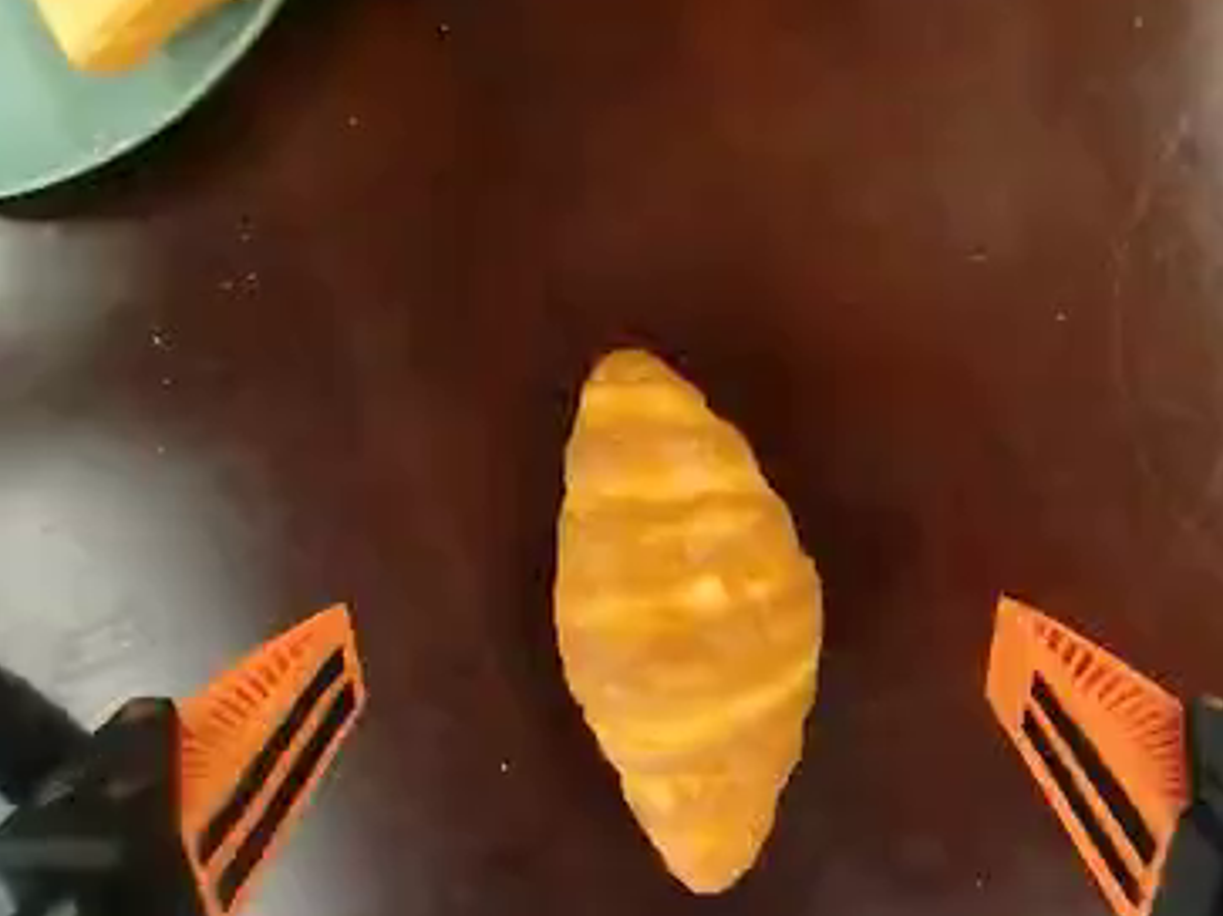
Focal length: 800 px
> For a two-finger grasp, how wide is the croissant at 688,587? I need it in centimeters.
6.6 cm
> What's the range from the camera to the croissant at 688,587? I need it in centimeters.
18.7 cm
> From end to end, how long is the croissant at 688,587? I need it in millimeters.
123 mm
